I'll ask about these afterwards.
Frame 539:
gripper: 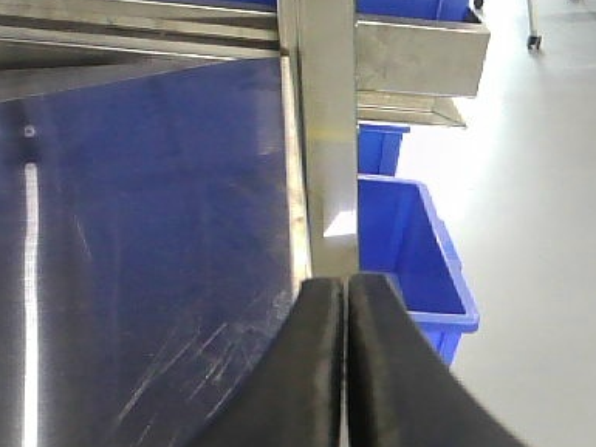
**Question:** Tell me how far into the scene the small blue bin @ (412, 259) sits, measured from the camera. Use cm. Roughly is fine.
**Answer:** 122cm

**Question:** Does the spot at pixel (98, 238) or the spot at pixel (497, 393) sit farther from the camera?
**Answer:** the spot at pixel (497, 393)

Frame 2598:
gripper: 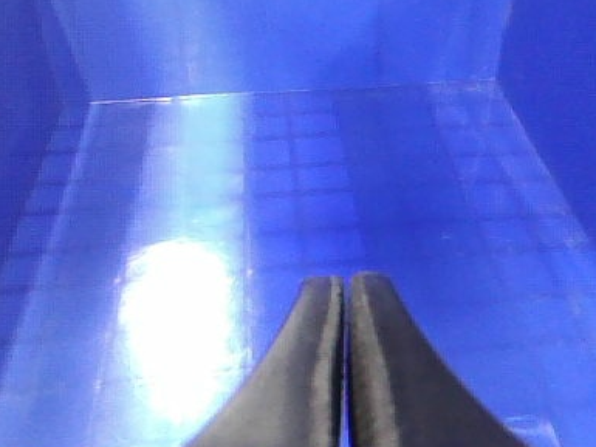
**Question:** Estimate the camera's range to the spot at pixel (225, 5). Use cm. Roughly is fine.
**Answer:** 51cm

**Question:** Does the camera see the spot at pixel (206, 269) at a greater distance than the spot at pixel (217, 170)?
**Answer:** no

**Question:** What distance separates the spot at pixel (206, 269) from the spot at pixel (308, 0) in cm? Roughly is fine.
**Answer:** 21cm

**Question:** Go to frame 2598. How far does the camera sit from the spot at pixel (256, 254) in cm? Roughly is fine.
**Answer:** 42cm

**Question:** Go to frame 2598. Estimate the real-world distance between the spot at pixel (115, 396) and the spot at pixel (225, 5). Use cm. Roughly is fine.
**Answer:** 27cm

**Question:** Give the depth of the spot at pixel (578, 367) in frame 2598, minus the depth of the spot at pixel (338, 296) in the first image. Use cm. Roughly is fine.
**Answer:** 24cm

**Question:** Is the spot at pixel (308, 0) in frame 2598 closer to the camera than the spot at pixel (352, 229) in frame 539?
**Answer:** yes

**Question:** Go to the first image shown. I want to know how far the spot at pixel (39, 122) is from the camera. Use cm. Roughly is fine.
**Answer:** 54cm

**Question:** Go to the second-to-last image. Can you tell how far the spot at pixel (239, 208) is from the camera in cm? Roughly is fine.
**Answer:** 44cm

